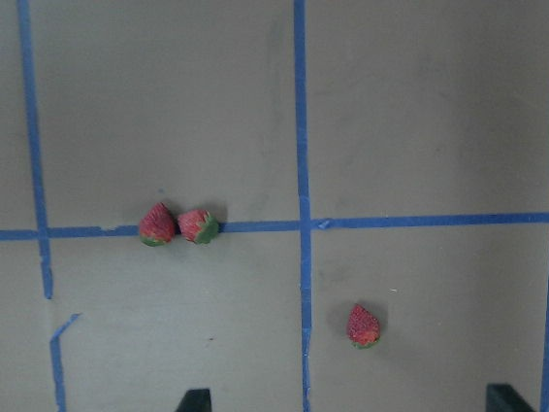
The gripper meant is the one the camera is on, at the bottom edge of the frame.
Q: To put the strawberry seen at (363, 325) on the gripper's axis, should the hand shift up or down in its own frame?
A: Down
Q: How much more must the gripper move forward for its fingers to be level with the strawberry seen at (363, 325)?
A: ~9.6 inches
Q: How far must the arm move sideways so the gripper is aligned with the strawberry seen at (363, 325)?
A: Right by 1.3 inches
